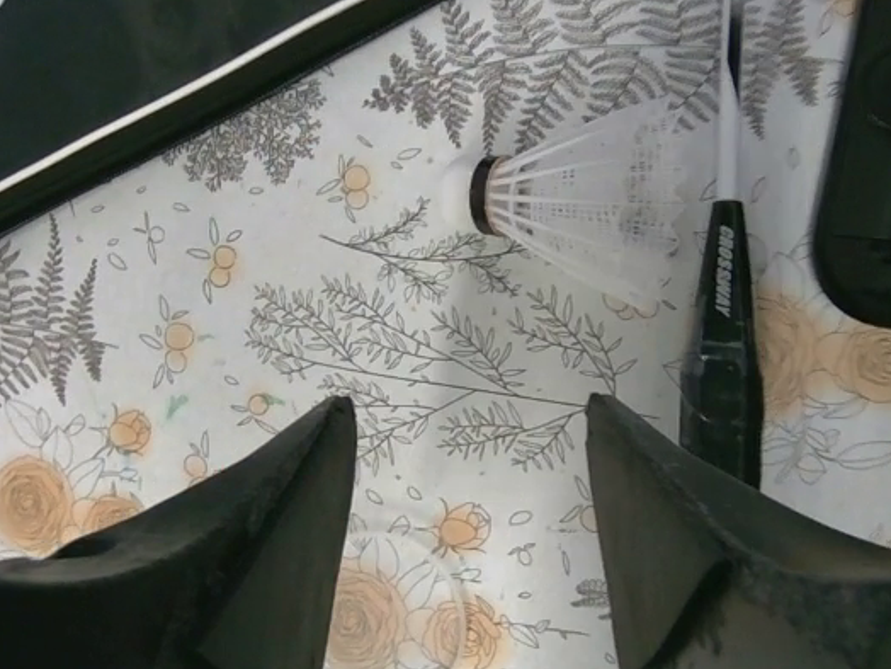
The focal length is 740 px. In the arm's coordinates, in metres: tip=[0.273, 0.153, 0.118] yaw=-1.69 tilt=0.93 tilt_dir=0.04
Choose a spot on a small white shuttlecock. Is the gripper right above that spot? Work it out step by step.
Small white shuttlecock: pixel (578, 196)
Spot straight below the gripper: (539, 383)
Gap right in the picture ~ 0.014 m
Gap up in the picture ~ 0.064 m
Picture right, in the arm's axes = (cos(yaw), sin(yaw)) = (cos(-1.69), sin(-1.69)) = (-0.119, -0.993)
Picture up, in the arm's axes = (-sin(yaw), cos(yaw)) = (0.993, -0.119)
Move = gap right * picture right + gap up * picture up = 0.014 * (-0.119, -0.993) + 0.064 * (0.993, -0.119) = (0.062, -0.022) m
New position = tip + move = (0.273, 0.153) + (0.062, -0.022) = (0.335, 0.131) m
Length of the move = sqrt(0.062**2 + (-0.022)**2) = 0.066 m
Lined up (within 0.02 m)? 0.066 >= 0.02, so no
